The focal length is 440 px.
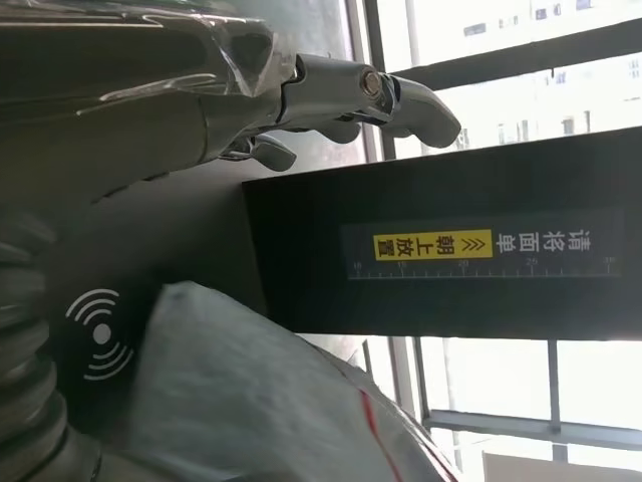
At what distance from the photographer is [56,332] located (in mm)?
256

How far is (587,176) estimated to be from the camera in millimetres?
290

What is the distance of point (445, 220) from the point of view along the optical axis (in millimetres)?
337

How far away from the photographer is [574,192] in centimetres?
29.5

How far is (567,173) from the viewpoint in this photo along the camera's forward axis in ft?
0.966
